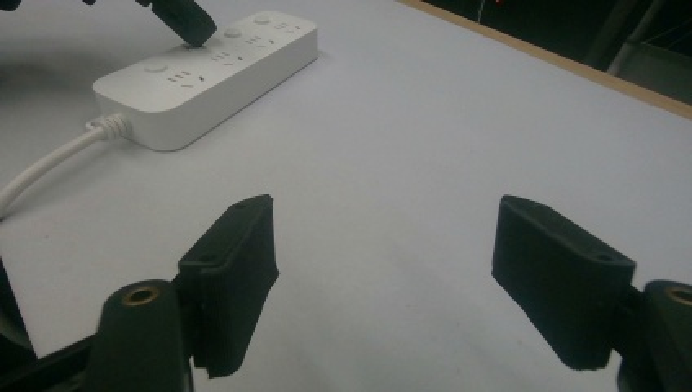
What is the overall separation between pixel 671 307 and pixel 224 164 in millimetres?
224

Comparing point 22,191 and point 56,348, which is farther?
point 22,191

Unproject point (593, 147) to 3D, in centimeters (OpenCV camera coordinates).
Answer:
(20.5, -4.0, 29.1)

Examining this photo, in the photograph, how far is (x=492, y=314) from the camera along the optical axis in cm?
17.4

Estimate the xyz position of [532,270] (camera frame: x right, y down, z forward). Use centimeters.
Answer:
(4.6, 1.8, 8.6)

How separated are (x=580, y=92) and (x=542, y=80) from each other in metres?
0.04

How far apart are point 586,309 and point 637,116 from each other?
36.8 cm

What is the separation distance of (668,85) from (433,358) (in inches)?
67.01

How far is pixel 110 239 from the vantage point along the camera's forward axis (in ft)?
0.60

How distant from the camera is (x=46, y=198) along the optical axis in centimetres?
19.9

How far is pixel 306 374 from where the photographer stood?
0.480ft

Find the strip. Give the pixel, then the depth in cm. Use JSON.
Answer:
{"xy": [208, 69], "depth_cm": 26.2}

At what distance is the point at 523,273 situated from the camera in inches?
3.55

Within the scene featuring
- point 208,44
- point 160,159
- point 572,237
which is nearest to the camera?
point 572,237

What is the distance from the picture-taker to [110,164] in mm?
224

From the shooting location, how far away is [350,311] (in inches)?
6.62

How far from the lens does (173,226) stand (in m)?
0.19

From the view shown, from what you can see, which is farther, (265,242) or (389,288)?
(389,288)
